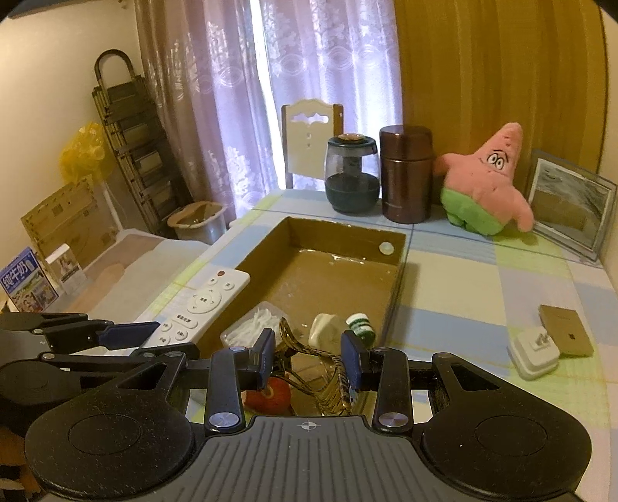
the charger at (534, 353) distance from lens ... 25.7 centimetres
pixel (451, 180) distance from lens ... 50.1 centimetres
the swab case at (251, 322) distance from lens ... 36.5 centimetres
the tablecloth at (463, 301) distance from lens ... 38.2 centimetres
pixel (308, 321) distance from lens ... 39.2 centimetres
